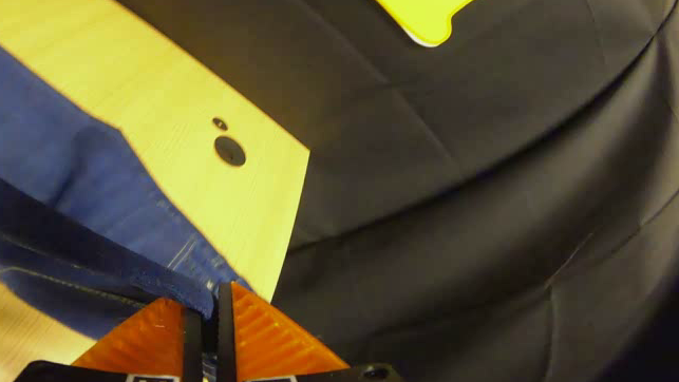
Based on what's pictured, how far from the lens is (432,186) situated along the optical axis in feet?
2.05

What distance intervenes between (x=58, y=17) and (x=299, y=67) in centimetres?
36.8

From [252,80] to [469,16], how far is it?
34.9 cm

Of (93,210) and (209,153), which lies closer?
(93,210)

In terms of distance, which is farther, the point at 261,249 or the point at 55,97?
the point at 261,249

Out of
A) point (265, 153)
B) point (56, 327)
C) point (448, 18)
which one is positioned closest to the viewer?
point (56, 327)

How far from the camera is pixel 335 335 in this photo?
2.218 ft

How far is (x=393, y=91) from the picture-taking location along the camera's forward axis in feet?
1.57

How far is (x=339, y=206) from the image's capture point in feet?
2.27

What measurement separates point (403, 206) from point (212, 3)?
0.53 meters

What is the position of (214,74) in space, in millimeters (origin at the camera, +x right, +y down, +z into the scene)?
(-197, -218, 495)

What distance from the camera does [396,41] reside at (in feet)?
1.34

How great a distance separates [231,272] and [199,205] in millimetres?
96

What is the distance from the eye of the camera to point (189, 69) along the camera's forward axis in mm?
453

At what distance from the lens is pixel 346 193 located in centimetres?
66.5

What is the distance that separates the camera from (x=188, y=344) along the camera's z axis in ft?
0.29

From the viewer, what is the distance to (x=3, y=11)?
0.20m

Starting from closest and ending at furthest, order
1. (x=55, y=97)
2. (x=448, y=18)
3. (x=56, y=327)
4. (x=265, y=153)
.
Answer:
(x=56, y=327), (x=55, y=97), (x=448, y=18), (x=265, y=153)

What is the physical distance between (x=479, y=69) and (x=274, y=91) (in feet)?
1.06

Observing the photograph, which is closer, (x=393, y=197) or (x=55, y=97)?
(x=55, y=97)

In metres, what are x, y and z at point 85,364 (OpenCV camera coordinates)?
(-0.062, 0.061, 0.064)

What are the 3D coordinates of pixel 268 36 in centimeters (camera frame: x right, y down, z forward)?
(-8.7, -24.6, 42.4)

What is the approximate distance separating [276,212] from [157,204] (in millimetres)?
184
